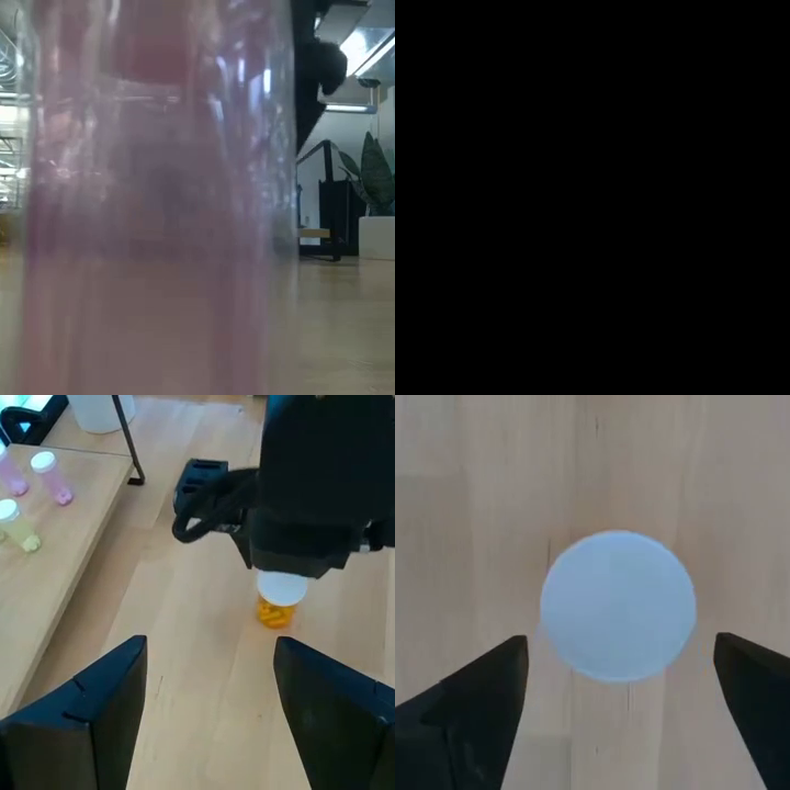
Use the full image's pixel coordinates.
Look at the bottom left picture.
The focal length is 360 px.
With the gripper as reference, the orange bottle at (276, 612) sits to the right.
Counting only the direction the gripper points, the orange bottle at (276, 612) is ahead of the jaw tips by 8.9 inches.
